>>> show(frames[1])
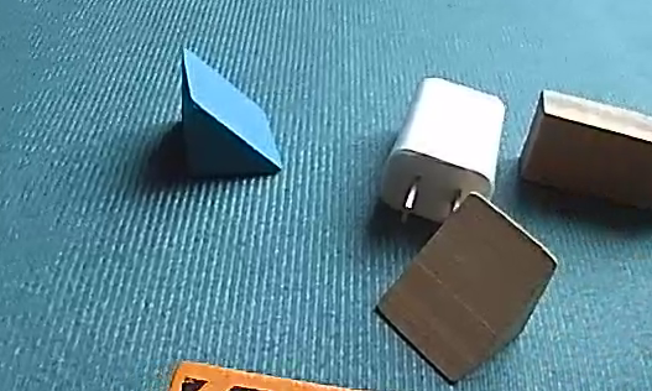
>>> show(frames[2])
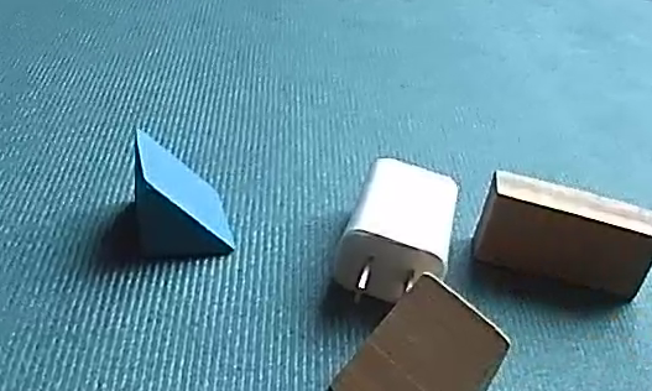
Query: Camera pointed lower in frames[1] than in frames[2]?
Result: yes
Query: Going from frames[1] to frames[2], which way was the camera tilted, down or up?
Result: up
